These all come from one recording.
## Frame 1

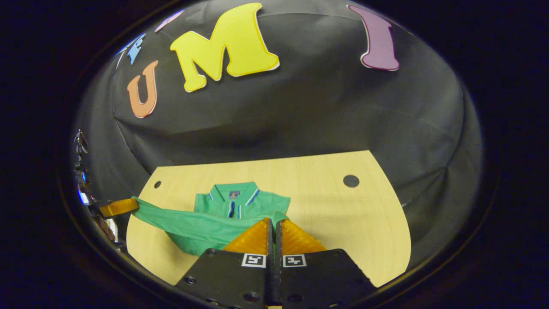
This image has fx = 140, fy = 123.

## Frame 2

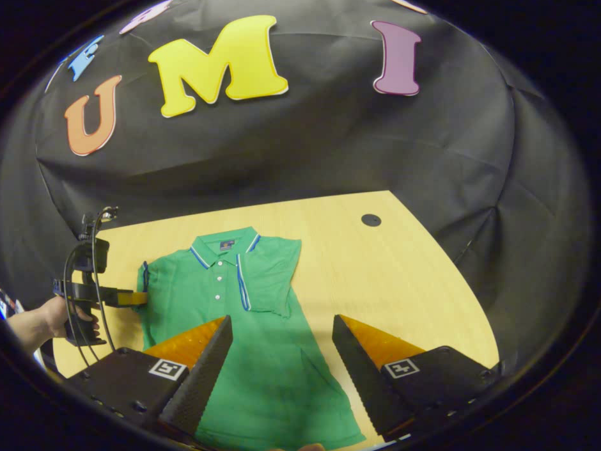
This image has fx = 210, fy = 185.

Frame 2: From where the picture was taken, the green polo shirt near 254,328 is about 28.4 centimeters away.
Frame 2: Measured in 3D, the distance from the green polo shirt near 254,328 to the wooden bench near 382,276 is 26.4 centimeters.
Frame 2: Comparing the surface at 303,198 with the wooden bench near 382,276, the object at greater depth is the surface at 303,198.
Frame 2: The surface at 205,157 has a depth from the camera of 50.0 centimeters.
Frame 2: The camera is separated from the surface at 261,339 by 27.0 centimeters.
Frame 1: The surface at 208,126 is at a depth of 46.4 centimeters.
